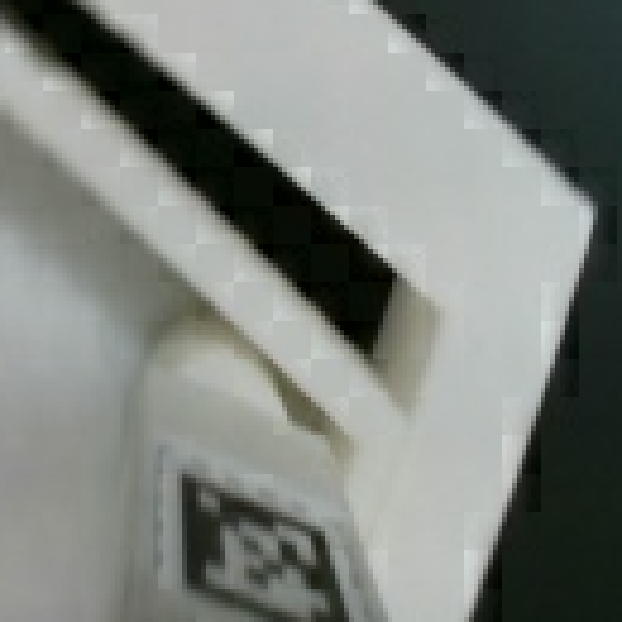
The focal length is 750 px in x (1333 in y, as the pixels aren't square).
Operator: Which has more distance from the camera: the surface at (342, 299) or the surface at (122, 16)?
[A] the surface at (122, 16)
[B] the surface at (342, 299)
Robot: B
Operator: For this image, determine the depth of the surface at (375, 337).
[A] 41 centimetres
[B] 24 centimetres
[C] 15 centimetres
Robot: C
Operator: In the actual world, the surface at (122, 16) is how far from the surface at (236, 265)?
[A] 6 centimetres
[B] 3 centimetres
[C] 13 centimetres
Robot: B
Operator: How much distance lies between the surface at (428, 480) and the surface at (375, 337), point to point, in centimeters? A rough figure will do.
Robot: 2 centimetres
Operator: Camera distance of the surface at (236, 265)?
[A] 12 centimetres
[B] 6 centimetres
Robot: A
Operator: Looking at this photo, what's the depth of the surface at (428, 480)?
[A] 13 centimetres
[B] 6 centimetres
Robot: A
